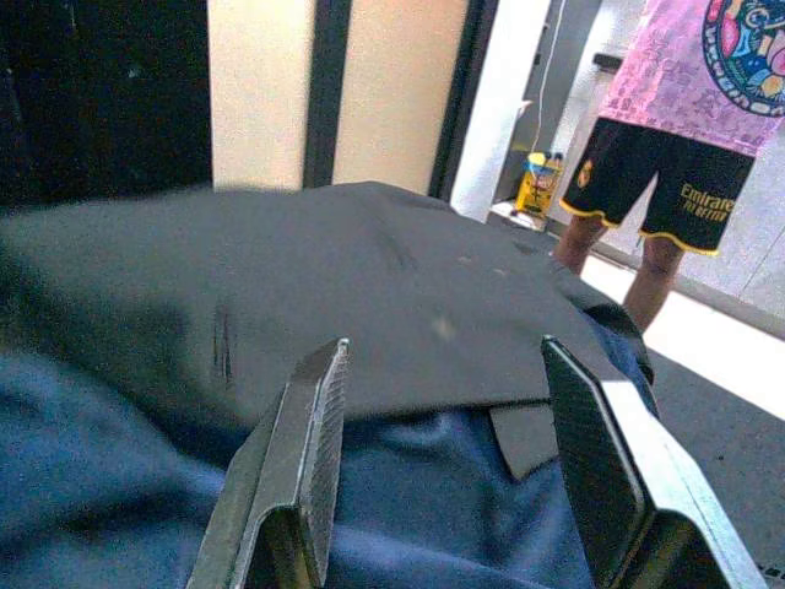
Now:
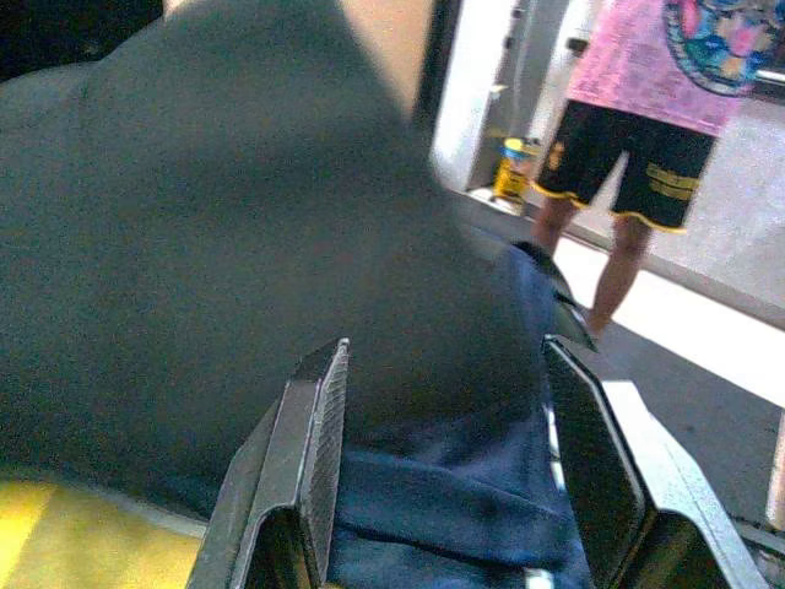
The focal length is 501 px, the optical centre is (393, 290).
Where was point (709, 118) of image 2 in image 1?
[747, 138]
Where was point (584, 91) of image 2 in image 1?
[616, 109]
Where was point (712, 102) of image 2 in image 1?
[750, 122]
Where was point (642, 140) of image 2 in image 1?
[675, 159]
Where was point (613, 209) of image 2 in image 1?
[643, 228]
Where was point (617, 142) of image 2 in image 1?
[649, 161]
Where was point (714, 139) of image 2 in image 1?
[753, 159]
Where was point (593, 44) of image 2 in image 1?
[626, 62]
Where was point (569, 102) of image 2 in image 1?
[599, 119]
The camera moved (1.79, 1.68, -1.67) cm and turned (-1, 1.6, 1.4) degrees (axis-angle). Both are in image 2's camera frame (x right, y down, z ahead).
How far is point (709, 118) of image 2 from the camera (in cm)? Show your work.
In image 1: (747, 138)
Lens distortion: small
Without the rotation = (747, 138) rotated by (1, -1.6, -1.4) degrees = (724, 123)
Shift in x = 724 − 709 = 15 px
Pixels from centre = 724 − 393 = 331 px
Depth = (focal length × move right − pixels from centre × move ahead) / shift = (501 × 1.79 − 331 × (-1.67)) / 15 = (896.79 − (-552.77)) / 15 = 1449.56 / 15 = 96.6 cm
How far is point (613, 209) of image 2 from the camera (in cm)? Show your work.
In image 1: (643, 228)
Lens distortion: small
Without the rotation = (643, 228) rotated by (1, -1.6, -1.4) degrees = (625, 214)
Shift in x = 625 − 613 = 12 px
Pixels from centre = 625 − 393 = 232 px
Depth = (focal length × move right − pixels from centre × move ahead) / shift = (501 × 1.79 − 232 × (-1.67)) / 12 = (896.79 − (-387.44)) / 12 = 1284.23 / 12 = 107.0 cm
